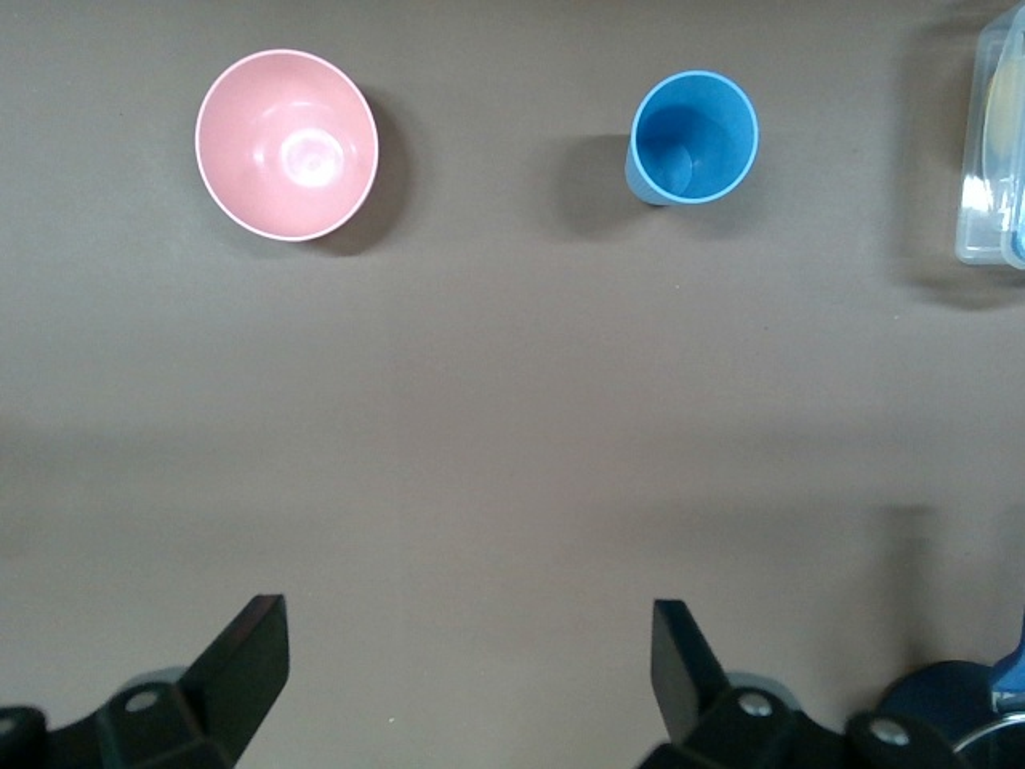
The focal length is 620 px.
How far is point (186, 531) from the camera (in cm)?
55.3
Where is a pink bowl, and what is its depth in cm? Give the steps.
Pixel: (285, 132)
Opposite edges: (286, 50), (286, 239)
Size in the image = 239 - 50 = 189 px
True size ≈ 13.5 cm
Distance = focal length · true size / size in the image = 620 · 13.5 / 189 = 44.3 cm
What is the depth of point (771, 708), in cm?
10.2
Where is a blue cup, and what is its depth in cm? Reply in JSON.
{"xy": [692, 151], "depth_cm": 48.8}
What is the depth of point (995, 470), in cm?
54.0
